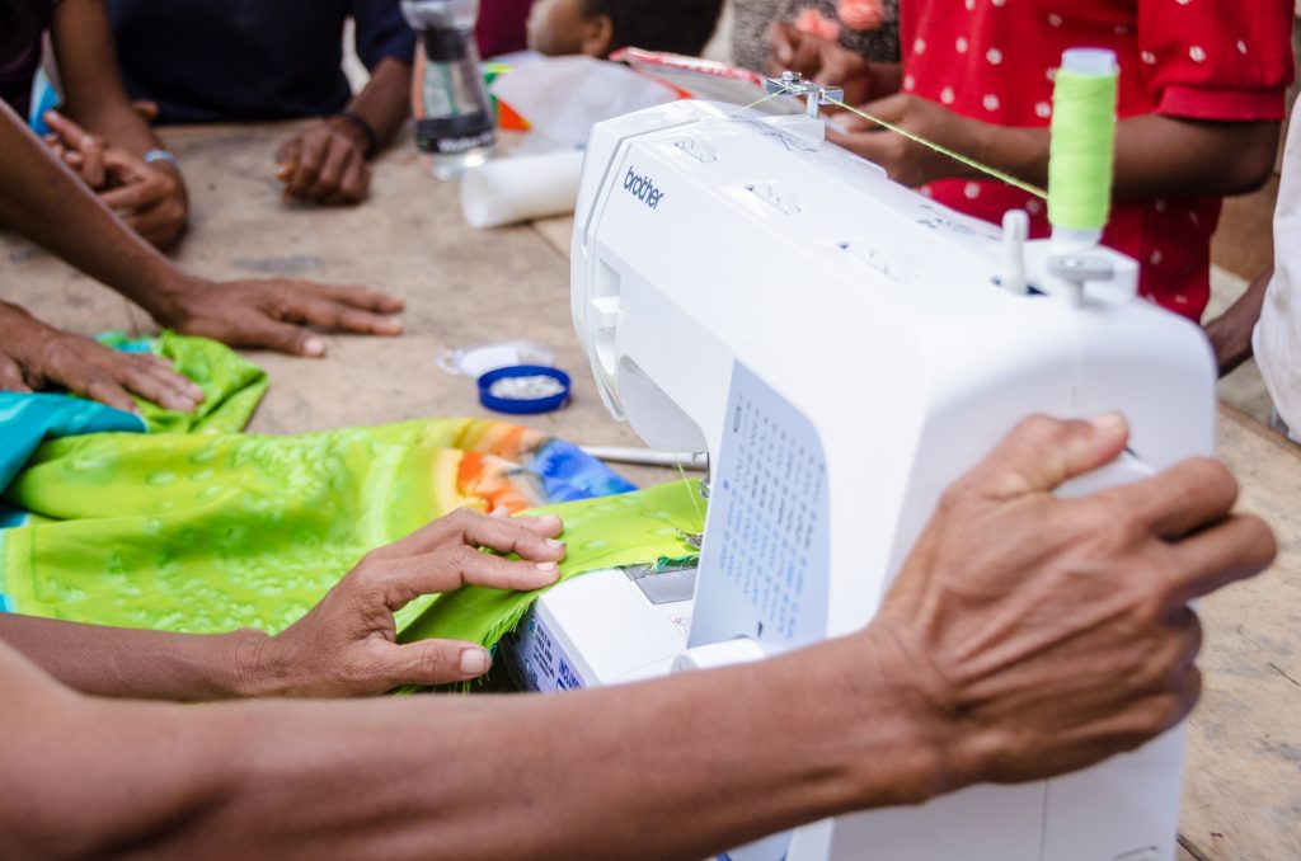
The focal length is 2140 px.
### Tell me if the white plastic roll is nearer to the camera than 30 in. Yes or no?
no

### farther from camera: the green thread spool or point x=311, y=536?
point x=311, y=536

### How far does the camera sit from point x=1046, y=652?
35.7 in

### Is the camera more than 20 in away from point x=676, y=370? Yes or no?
yes

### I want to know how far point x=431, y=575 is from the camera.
46.6 in

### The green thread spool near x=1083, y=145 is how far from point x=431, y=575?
17.8 in

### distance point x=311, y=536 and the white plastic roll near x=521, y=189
25.4 in

